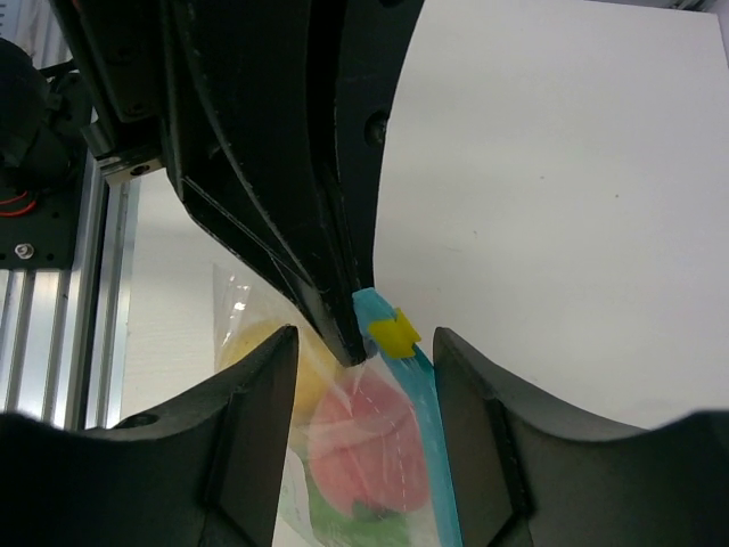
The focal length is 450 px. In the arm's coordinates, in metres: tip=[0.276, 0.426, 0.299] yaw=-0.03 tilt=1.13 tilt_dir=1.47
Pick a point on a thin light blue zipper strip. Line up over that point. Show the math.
Thin light blue zipper strip: at (414, 373)
Spot straight below the gripper: (363, 336)
Offset right in the picture ≈ 0.015 m
Offset up in the picture ≈ -0.012 m
Picture right, in the arm's axes = (cos(yaw), sin(yaw)) = (cos(-0.03), sin(-0.03)) = (1.000, -0.030)
Picture up, in the arm's axes = (-sin(yaw), cos(yaw)) = (0.030, 1.000)
Move = offset right * picture right + offset up * picture up = 0.015 * (1.000, -0.030) + (-0.012) * (0.030, 1.000) = (0.015, -0.012) m
Goal = tip + move = (0.276, 0.426) + (0.015, -0.012) = (0.291, 0.414) m
Length of the move = sqrt(0.015^2 + (-0.012)^2) = 0.019 m
Lined up before the move (within 0.02 m)? 0.019 < 0.02, so yes
